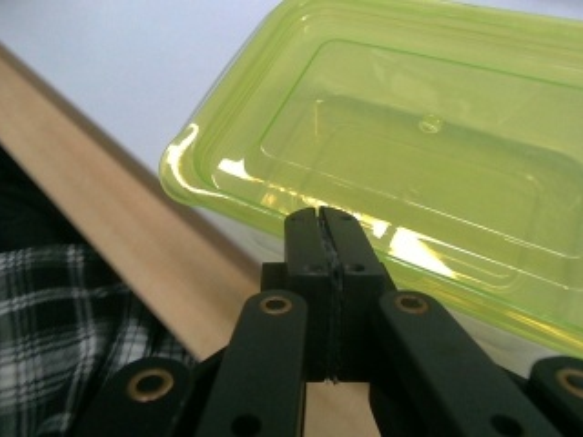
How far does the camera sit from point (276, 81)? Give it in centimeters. It's roughly 22.2 centimeters from the lens.
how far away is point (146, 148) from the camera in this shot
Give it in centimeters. I'd say 21.0 centimeters.
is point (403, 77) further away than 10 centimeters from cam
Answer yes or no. yes
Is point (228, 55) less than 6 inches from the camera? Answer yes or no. no
